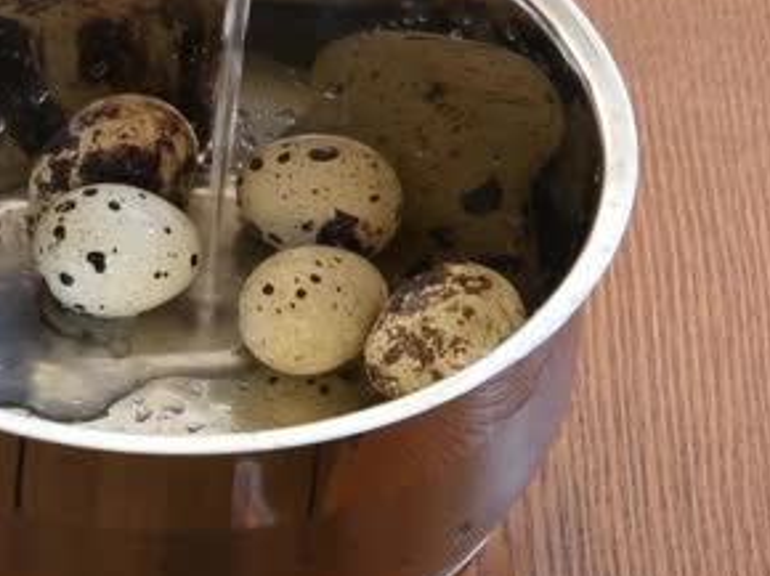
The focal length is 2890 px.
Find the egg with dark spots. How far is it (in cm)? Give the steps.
Pixel: (115, 250)
Edge pixels: (33, 245), (197, 256)
Span in pixels = sqrt((197 - 33)**2 + (256 - 245)**2) = 164 px
Physical span ~ 3.2 cm
Depth = focal length * physical span / span in pixels = 2890 * 3.2 / 164 = 56.4 cm
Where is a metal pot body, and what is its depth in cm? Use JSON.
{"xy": [136, 500], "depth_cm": 45.3}
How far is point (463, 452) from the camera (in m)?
0.465
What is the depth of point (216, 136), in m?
0.599
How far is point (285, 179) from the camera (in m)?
0.572
